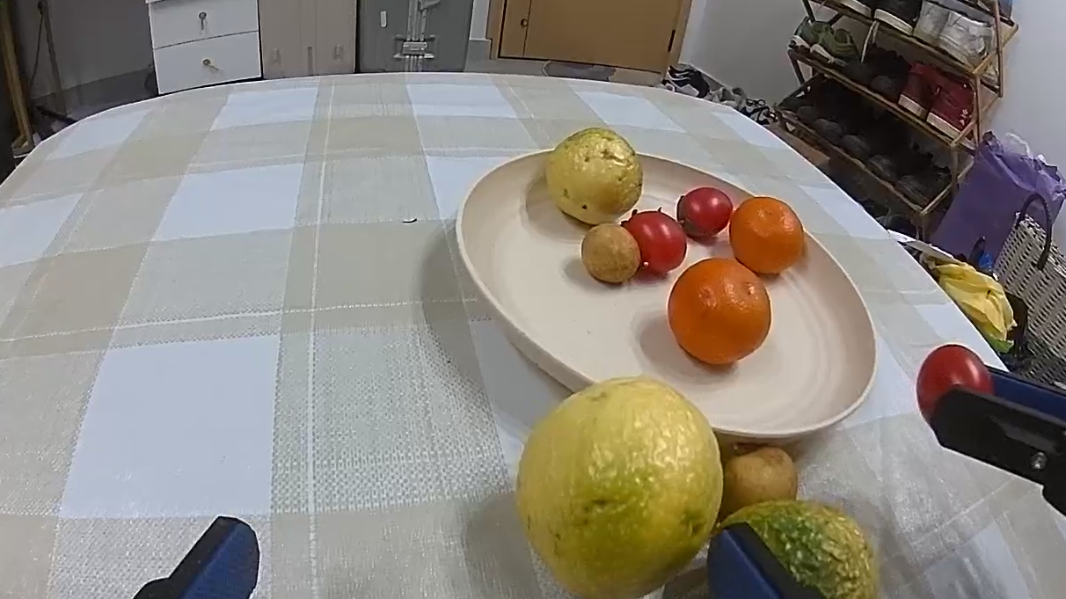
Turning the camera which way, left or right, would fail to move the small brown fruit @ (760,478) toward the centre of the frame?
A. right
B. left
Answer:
B
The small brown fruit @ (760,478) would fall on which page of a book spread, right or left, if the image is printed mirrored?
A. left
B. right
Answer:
A
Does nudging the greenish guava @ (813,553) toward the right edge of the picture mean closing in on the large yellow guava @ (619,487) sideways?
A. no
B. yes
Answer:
A
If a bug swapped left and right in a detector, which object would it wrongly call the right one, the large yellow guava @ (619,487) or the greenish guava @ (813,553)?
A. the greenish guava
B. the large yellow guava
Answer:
B
